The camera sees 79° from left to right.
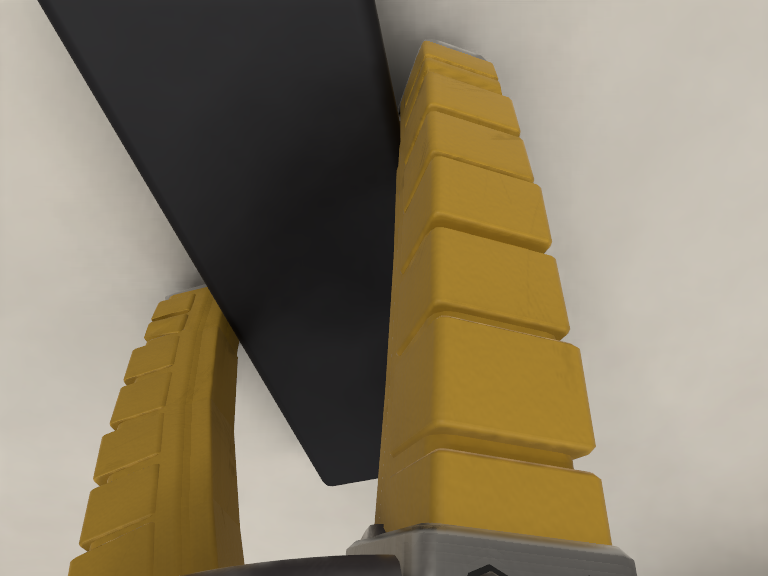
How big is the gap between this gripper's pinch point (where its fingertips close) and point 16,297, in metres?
0.118

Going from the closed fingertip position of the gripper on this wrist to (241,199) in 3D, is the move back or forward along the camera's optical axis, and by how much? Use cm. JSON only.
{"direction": "back", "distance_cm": 3.2}

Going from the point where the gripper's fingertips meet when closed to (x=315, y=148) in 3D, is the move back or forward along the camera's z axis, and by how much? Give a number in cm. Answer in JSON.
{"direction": "back", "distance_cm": 3.9}

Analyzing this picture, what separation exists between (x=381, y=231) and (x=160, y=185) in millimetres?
52

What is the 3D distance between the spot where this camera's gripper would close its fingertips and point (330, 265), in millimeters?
22

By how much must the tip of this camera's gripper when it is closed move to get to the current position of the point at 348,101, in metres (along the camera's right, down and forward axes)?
(-0.004, -0.034, -0.045)

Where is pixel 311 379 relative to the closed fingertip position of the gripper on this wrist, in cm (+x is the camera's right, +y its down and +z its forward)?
(-2.0, 3.3, 0.7)

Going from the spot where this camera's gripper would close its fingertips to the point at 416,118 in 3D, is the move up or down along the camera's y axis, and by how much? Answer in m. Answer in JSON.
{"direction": "up", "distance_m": 0.025}

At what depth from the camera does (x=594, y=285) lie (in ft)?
0.510

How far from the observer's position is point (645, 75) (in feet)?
0.376

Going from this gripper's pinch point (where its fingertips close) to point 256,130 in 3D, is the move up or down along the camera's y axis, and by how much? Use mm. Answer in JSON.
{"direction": "up", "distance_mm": 29}

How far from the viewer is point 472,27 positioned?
0.352ft

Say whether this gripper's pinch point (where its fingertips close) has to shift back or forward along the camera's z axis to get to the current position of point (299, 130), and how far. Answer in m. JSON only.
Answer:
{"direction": "back", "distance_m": 0.041}

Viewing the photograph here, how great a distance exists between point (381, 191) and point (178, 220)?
0.049 metres

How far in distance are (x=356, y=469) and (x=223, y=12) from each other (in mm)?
155

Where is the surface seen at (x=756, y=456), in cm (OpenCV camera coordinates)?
(17.7, 8.0, 22.3)

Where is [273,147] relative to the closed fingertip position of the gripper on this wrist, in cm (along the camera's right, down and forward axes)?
(-2.1, -2.6, -4.0)

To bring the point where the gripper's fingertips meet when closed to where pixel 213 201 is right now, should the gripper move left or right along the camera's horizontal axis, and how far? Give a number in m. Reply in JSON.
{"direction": "left", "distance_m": 0.036}

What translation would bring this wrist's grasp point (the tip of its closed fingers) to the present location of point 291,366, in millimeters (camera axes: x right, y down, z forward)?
(-25, 29, 3)

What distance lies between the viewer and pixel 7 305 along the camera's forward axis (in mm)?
155
